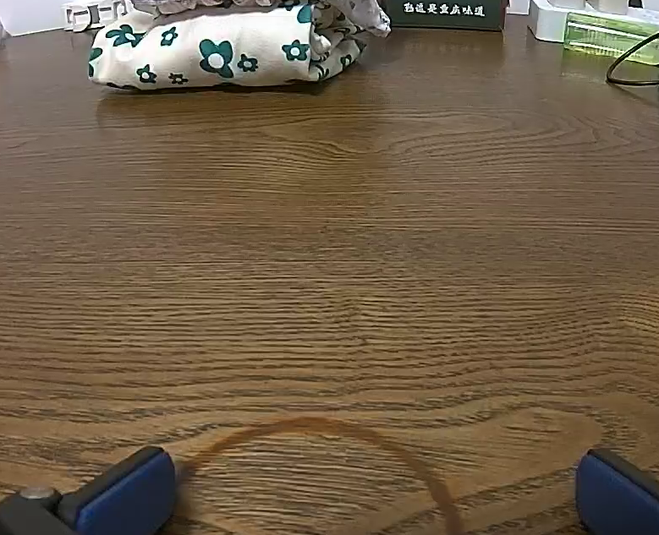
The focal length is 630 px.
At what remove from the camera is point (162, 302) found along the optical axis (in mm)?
218

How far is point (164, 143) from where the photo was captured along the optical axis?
0.333m

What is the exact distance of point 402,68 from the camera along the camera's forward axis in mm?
426

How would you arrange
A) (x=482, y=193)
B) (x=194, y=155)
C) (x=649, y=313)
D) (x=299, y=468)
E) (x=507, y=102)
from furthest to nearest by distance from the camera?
(x=507, y=102)
(x=194, y=155)
(x=482, y=193)
(x=649, y=313)
(x=299, y=468)

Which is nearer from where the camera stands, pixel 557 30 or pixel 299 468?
pixel 299 468

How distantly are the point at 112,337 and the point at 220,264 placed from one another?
0.052 metres

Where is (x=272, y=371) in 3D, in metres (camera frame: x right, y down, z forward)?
(-0.017, 0.031, 0.188)

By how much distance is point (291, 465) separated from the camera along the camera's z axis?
0.159 m

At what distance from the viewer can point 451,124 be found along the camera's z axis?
1.106 ft

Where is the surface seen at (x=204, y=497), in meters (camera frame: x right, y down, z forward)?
(-0.033, 0.058, 0.151)

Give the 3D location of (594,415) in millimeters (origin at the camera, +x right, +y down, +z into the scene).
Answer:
(75, 42, 166)

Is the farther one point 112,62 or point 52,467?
point 112,62

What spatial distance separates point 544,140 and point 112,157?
9.10 inches

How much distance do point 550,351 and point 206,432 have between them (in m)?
0.107

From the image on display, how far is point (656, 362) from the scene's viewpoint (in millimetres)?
181

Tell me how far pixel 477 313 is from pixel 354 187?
0.320ft

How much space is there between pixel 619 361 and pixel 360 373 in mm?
82

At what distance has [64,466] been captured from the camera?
0.159 meters

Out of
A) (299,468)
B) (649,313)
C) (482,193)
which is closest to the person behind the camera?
(299,468)

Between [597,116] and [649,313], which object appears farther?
[597,116]

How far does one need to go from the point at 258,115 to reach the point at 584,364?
0.801ft

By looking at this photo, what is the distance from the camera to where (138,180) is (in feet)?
0.982

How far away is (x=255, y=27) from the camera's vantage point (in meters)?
0.357
